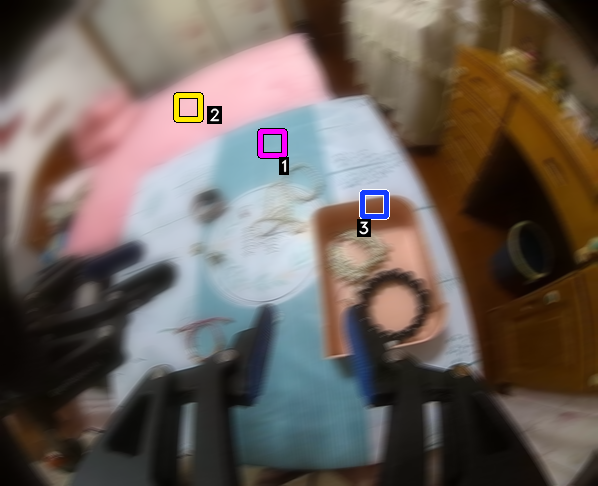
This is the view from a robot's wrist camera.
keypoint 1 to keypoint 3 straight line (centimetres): 27.0
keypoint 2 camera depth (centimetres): 94.5
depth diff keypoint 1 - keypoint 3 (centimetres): 14.4
